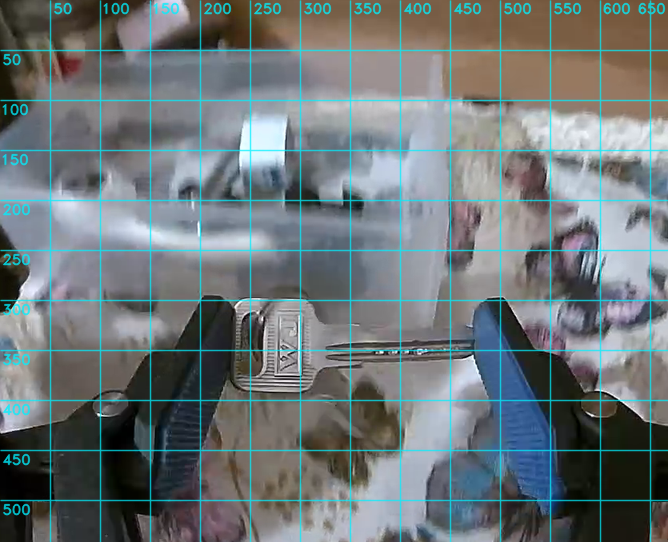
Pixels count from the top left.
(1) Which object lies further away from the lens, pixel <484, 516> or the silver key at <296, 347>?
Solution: Pixel <484, 516>.
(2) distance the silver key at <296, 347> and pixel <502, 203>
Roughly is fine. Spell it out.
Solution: Twenty centimetres.
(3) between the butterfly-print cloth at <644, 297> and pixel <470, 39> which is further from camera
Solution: Pixel <470, 39>.
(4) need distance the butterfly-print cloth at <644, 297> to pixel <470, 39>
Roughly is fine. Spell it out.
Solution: Twenty-five centimetres.
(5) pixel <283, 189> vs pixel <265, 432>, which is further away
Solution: Pixel <283, 189>.
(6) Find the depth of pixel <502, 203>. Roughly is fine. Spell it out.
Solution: Twenty-eight centimetres.
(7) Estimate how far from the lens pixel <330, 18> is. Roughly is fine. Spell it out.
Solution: Thirty-eight centimetres.
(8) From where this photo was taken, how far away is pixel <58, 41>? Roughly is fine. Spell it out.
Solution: Thirty-three centimetres.
